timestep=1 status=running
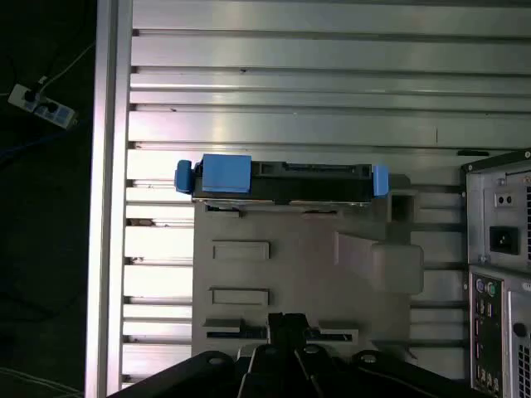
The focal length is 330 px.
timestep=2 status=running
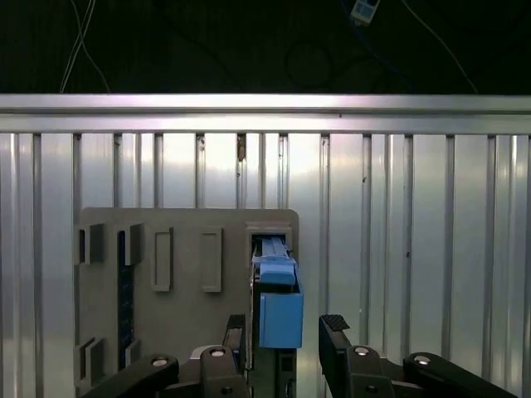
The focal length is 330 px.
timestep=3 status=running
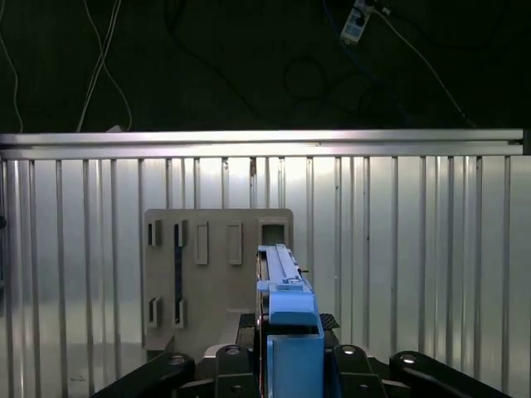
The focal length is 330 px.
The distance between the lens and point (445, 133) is 46 centimeters.
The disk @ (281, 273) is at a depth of 17 centimeters.
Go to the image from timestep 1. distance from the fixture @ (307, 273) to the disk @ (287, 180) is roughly 17 centimeters
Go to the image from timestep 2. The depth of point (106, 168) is 32 centimeters.
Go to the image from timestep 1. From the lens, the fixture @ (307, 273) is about 33 centimeters away.
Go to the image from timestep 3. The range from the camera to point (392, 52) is 126 centimeters.
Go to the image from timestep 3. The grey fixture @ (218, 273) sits 46 centimeters from the camera.
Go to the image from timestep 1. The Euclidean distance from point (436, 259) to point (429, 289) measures 3 centimeters.
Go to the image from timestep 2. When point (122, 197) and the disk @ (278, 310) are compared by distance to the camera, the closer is the disk @ (278, 310).
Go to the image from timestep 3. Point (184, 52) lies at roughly 129 centimeters from the camera.
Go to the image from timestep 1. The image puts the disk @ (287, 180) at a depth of 18 centimeters.
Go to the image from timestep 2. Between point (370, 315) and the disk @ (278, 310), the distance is 19 centimeters.
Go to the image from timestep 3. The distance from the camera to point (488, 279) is 46 centimeters.
